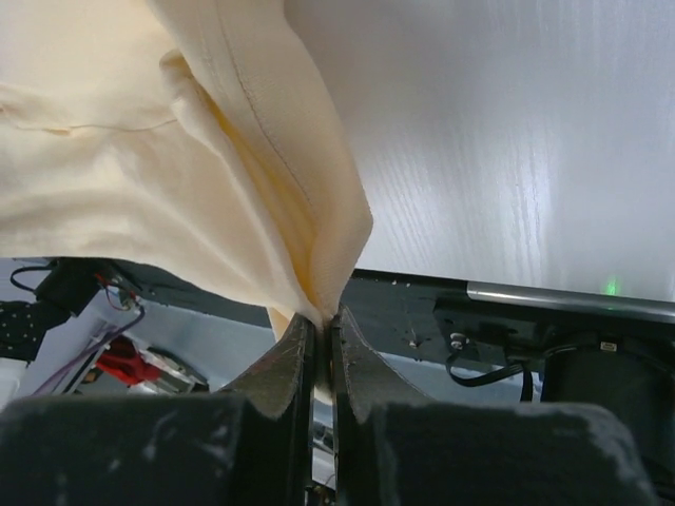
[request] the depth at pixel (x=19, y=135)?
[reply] I'd say 279 millimeters.
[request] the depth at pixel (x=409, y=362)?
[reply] I'd say 377 millimeters.
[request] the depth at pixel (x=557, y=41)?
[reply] I'd say 125 millimeters.
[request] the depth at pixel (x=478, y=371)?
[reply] I'd say 329 millimeters.
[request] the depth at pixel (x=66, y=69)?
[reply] I'd say 219 millimeters.
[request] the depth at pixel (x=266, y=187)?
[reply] I'd say 140 millimeters.
